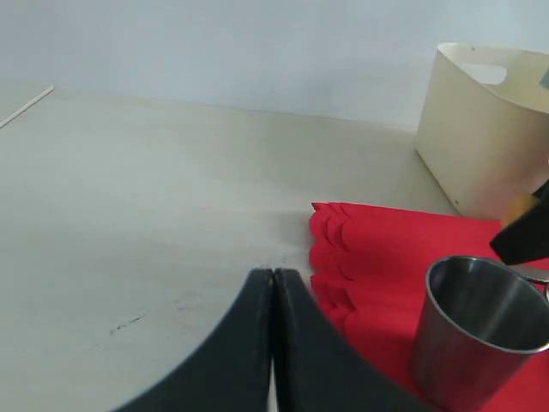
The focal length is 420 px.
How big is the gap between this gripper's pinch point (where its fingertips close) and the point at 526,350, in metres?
0.18

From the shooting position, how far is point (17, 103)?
628 millimetres

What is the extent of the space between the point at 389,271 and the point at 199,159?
0.921 feet

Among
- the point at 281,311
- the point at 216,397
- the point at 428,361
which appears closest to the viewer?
the point at 216,397

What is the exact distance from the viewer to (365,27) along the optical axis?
0.62 meters

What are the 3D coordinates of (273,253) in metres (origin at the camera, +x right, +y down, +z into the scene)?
(0.000, 0.063, 0.399)

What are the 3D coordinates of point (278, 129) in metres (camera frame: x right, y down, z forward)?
(0.008, -0.089, 0.648)

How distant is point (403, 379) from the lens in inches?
11.29

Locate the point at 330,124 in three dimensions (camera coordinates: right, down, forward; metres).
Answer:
(0.094, -0.102, 0.684)

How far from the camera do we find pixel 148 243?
0.40m

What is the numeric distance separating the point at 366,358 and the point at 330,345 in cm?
24.3

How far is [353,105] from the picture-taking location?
69.0 cm

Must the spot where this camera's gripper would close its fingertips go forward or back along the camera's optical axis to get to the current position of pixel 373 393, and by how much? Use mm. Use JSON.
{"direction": "back", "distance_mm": 57}

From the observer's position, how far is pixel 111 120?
2.003 ft

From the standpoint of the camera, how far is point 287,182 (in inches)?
20.31

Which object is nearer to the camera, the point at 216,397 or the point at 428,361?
the point at 216,397

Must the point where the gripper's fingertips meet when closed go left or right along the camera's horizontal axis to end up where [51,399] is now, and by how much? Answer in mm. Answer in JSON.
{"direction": "left", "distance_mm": 140}

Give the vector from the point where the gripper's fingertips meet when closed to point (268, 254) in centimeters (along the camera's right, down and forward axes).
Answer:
(-0.5, 3.2, 27.7)

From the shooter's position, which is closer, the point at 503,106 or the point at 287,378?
the point at 287,378

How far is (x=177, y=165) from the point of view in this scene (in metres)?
0.52

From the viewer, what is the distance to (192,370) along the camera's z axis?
0.07 metres

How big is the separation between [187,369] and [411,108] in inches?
26.77

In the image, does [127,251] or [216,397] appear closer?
[216,397]

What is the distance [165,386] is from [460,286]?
0.27 metres

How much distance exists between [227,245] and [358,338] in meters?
0.15

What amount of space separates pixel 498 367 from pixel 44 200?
421mm

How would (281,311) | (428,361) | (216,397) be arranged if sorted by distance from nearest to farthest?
1. (216,397)
2. (281,311)
3. (428,361)
